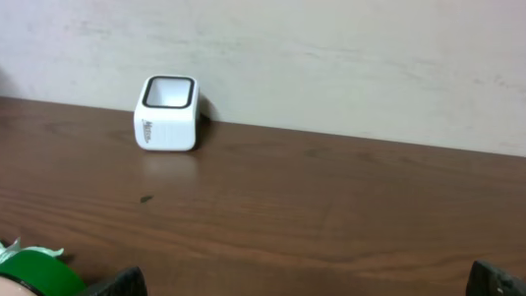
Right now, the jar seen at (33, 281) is 0.209 meters from the gripper tips.
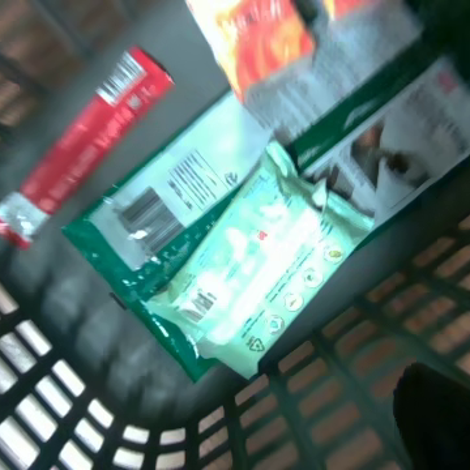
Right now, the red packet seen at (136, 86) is 0.224 meters from the gripper tips.
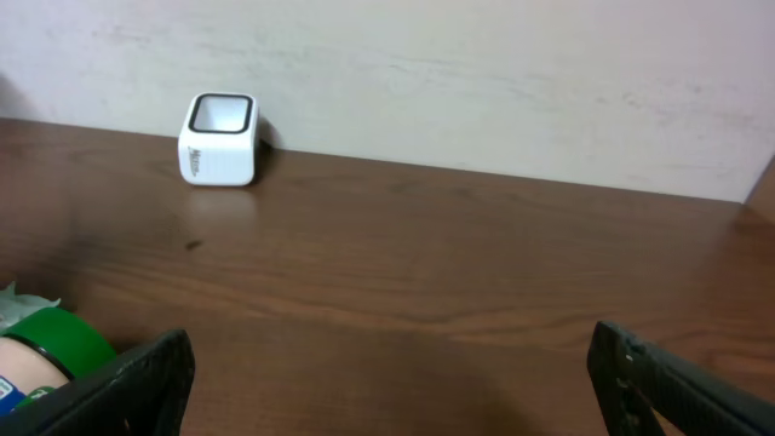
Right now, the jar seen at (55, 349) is 0.208 meters from the gripper tips.
